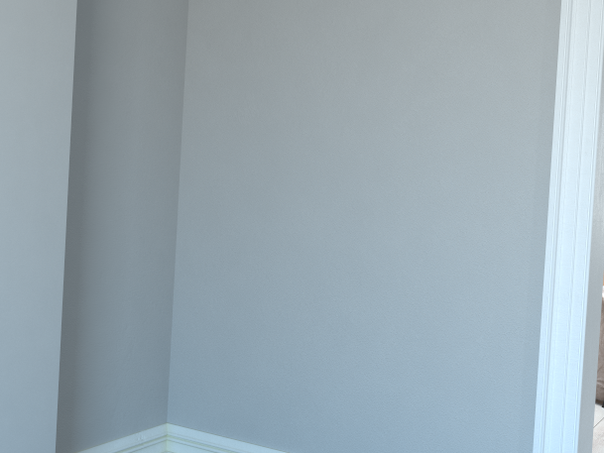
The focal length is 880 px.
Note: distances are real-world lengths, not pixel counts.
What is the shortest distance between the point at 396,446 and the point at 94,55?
5.84 feet

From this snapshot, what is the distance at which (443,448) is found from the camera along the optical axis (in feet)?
10.1

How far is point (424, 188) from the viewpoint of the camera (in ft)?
10.2

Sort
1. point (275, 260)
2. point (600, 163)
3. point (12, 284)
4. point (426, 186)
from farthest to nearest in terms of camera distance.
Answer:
point (275, 260)
point (426, 186)
point (600, 163)
point (12, 284)

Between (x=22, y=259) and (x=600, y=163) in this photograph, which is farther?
(x=600, y=163)

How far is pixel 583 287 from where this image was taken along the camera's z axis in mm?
2831

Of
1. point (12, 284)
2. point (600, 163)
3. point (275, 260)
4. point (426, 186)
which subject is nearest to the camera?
point (12, 284)

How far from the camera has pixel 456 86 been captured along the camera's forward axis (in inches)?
120

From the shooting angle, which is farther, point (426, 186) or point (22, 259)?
point (426, 186)

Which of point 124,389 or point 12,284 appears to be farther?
point 124,389

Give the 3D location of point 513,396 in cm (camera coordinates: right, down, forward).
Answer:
(70, 56, 296)

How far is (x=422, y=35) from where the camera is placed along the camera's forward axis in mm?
3096

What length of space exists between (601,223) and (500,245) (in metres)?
0.33

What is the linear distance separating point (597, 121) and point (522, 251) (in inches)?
18.9

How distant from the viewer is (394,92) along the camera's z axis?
3156 mm

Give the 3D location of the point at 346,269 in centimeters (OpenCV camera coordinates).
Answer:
(16, 16, 326)

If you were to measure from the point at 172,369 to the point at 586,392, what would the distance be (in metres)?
1.66

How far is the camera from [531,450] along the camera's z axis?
2937mm

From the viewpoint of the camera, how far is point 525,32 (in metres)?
2.92

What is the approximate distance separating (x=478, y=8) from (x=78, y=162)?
150cm

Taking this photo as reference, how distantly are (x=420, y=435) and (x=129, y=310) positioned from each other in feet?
3.95

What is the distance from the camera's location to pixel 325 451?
10.9ft

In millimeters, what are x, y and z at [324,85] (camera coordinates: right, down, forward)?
(85, -529, 3295)
